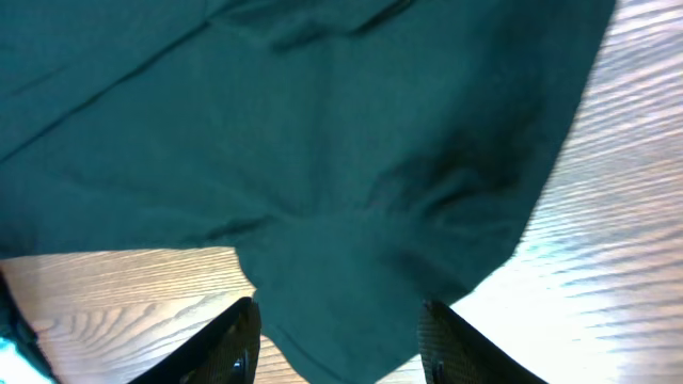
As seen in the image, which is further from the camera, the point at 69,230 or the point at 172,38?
the point at 69,230

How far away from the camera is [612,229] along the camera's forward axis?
0.185 m

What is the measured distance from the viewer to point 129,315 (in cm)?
36.1

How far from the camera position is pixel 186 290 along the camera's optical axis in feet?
1.043

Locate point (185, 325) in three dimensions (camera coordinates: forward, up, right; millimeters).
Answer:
(334, -131, -149)

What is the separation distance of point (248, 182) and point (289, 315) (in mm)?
107

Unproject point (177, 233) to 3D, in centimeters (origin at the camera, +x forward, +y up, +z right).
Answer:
(29.6, -3.7, -13.8)

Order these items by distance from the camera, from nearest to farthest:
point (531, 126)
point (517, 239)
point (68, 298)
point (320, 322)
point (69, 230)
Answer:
point (531, 126) < point (517, 239) < point (320, 322) < point (69, 230) < point (68, 298)

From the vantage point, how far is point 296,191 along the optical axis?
243mm

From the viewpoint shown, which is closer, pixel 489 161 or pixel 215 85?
pixel 489 161

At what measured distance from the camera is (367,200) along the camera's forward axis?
227 millimetres

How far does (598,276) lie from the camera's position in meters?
0.195

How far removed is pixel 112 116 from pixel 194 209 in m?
0.103

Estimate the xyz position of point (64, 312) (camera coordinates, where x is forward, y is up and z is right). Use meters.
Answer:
(0.405, -0.144, -0.324)

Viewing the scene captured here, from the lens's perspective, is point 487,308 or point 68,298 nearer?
point 487,308

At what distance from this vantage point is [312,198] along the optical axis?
0.241 m

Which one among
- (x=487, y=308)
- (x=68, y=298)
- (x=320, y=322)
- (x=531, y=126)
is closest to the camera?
(x=531, y=126)

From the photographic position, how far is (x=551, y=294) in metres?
0.207

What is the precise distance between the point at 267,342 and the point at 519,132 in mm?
257

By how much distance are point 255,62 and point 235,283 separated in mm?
179

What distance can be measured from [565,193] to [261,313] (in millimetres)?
228

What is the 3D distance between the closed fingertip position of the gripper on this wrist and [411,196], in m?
0.133

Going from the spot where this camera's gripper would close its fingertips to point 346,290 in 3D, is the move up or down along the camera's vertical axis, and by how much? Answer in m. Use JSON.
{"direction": "down", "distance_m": 0.037}

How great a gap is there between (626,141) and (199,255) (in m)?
0.305

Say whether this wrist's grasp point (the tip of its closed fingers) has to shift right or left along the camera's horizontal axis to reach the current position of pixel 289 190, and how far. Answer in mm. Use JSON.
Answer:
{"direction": "left", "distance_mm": 34}

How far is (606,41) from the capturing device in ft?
0.535

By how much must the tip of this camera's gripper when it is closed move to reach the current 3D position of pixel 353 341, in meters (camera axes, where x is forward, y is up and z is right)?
(0.159, -0.076, 0.011)
